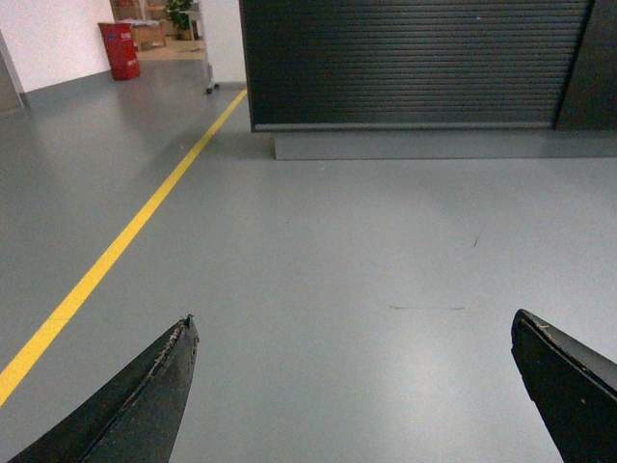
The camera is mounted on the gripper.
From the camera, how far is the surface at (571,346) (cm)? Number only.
8.1
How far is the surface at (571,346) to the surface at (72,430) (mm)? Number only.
97
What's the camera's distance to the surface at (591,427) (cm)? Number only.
7.4
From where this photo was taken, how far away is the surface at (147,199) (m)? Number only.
1.469
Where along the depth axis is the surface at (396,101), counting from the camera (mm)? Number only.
1614
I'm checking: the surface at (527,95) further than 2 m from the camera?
no
